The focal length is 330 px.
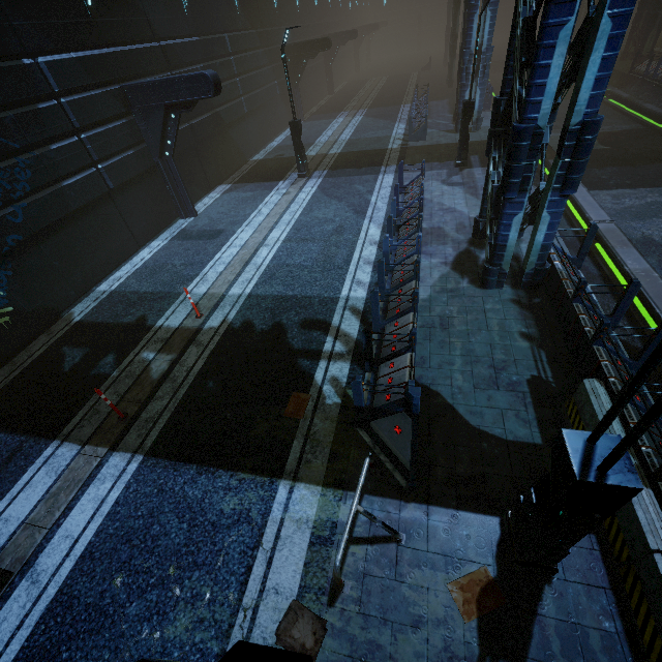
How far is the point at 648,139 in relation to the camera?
17391 millimetres

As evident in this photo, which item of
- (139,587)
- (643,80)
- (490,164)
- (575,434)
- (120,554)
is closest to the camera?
(575,434)

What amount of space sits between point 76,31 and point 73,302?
8484 mm

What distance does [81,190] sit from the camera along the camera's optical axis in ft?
34.7

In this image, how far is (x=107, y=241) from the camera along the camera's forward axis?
38.6 ft

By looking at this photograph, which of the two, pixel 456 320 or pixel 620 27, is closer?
pixel 620 27

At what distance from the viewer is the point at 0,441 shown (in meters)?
7.02

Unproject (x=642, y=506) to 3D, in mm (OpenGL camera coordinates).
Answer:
(3680, -2069, -3906)

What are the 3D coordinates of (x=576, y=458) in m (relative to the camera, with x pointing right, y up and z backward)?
(2.10, -1.09, -2.83)

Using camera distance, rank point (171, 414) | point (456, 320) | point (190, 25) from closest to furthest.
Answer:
point (171, 414) < point (456, 320) < point (190, 25)

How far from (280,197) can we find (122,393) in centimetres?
1126

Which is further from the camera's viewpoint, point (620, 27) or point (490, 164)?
point (490, 164)

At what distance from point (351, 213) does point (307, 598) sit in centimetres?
1191

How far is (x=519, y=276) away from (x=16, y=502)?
37.9ft

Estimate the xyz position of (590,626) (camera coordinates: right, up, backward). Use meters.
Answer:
(3.01, -3.43, -3.84)

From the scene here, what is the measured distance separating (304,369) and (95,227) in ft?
31.4

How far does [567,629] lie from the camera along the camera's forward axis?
3.85 meters

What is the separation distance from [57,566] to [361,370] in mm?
5932

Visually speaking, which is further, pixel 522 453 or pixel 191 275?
pixel 191 275

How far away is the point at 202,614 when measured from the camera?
14.4 feet

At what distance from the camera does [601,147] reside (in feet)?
57.2

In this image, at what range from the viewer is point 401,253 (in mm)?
9445

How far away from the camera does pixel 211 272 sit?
11070mm
